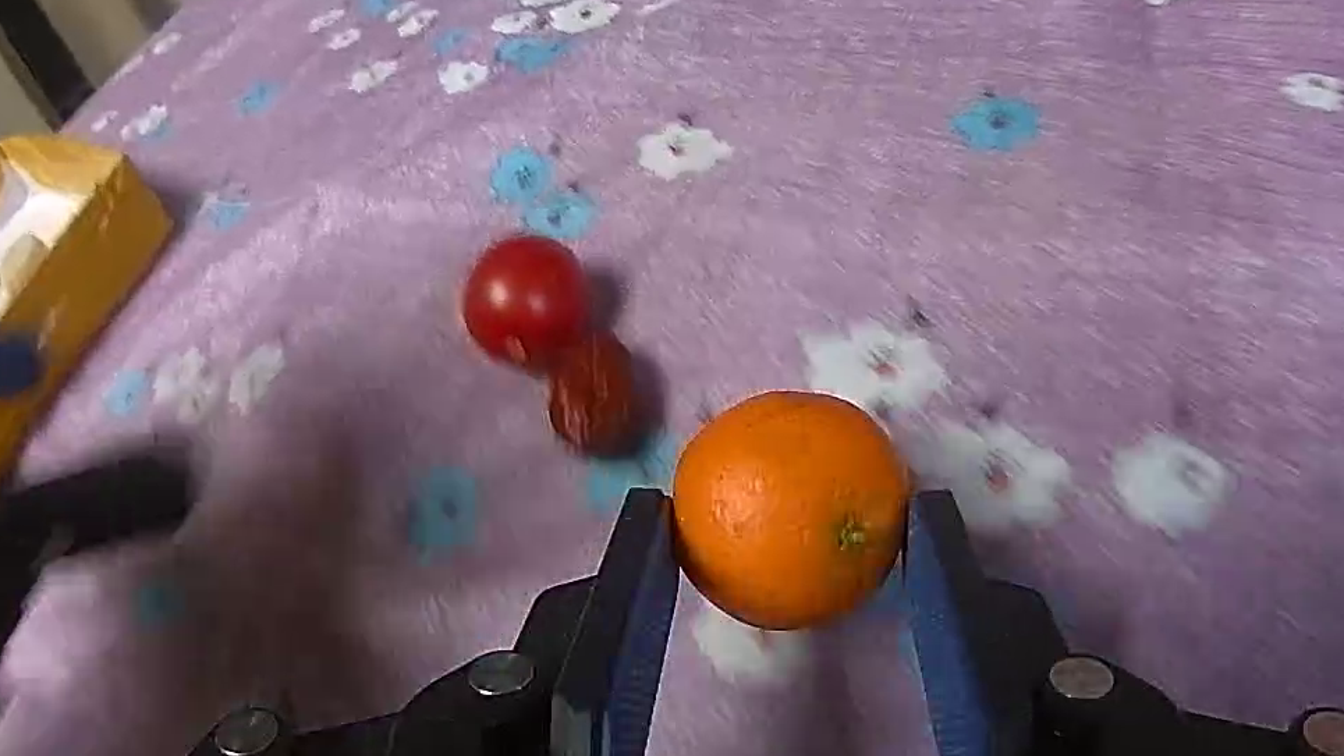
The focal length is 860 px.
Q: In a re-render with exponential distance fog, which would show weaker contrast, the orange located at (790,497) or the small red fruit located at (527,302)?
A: the small red fruit
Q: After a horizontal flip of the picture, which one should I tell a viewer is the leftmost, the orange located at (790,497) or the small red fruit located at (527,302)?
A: the orange
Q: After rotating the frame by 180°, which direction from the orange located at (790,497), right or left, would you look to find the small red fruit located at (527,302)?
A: right
